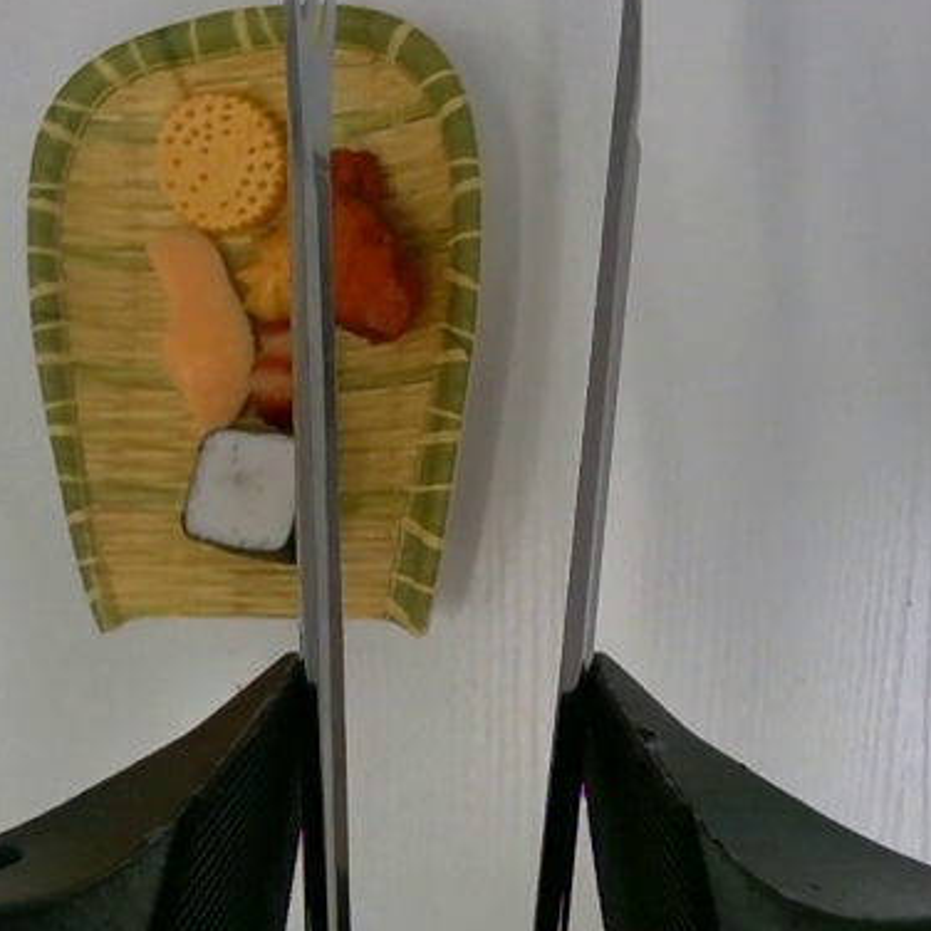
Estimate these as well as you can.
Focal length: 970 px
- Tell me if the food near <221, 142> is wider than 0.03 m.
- Yes
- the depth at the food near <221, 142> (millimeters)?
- Close to 340 mm.
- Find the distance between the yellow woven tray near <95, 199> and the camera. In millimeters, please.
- Around 353 mm.
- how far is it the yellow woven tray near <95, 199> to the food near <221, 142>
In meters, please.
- The distance is about 0.054 m.
